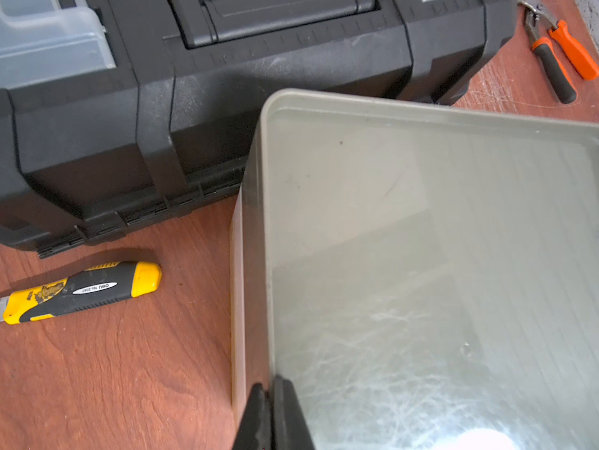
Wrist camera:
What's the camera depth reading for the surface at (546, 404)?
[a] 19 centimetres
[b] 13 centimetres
[b] 13 centimetres
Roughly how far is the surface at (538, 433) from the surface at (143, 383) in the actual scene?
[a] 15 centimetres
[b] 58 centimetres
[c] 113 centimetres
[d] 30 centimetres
[d] 30 centimetres
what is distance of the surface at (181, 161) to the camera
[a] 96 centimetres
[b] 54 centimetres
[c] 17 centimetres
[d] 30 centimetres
[c] 17 centimetres
